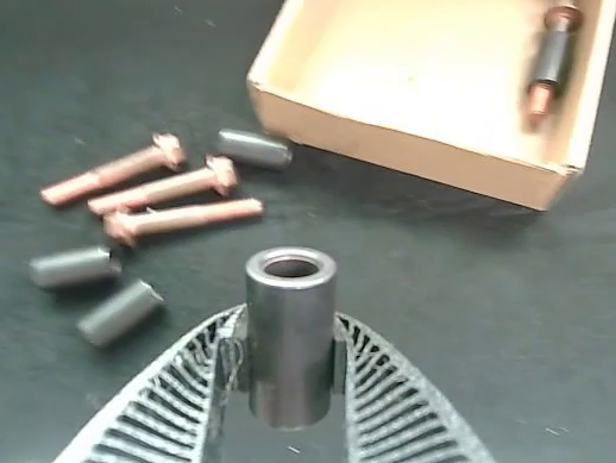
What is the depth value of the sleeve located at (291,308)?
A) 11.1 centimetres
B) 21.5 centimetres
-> A) 11.1 centimetres
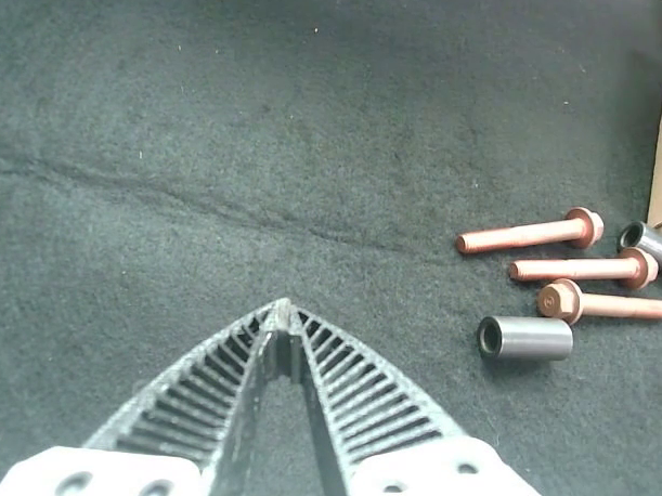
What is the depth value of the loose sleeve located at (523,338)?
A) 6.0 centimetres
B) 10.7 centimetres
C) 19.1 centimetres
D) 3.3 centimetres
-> C) 19.1 centimetres
